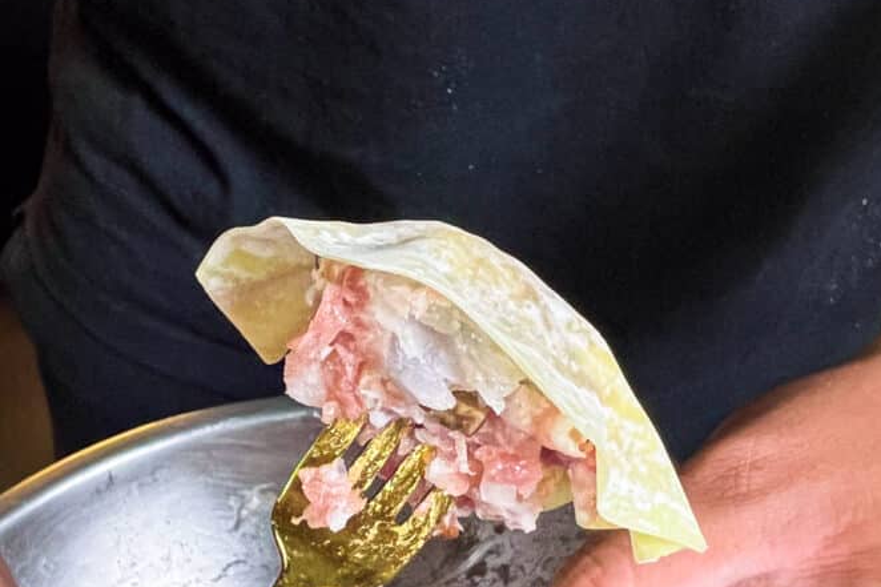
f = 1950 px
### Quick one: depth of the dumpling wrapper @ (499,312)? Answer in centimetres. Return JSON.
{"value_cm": 29.2}

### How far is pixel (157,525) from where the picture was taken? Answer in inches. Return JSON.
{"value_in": 15.4}

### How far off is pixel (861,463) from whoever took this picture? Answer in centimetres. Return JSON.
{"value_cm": 30.4}

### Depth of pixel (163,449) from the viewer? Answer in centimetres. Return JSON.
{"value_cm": 38.2}

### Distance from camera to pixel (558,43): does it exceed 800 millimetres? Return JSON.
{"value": false}

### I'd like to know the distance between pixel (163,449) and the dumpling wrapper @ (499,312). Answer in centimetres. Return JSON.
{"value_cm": 11.3}

